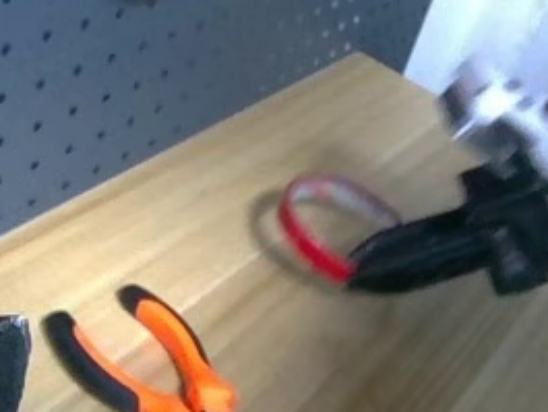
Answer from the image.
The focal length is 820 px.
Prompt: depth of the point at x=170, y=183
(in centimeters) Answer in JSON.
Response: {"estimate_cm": 50.4}

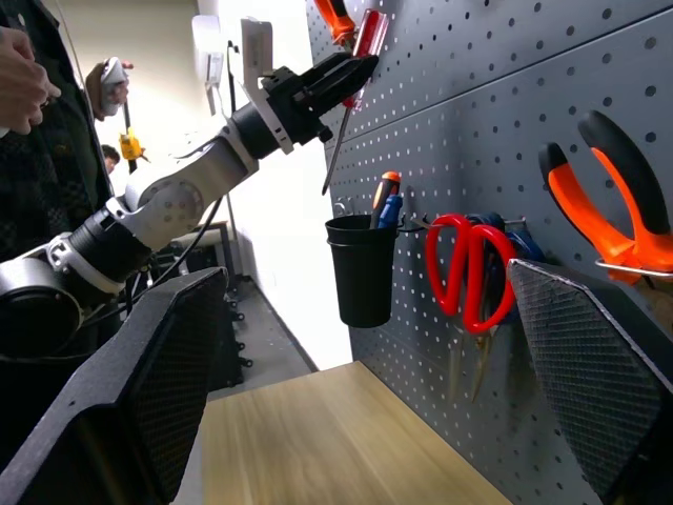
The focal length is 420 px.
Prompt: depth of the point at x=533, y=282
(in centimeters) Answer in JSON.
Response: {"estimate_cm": 9.3}

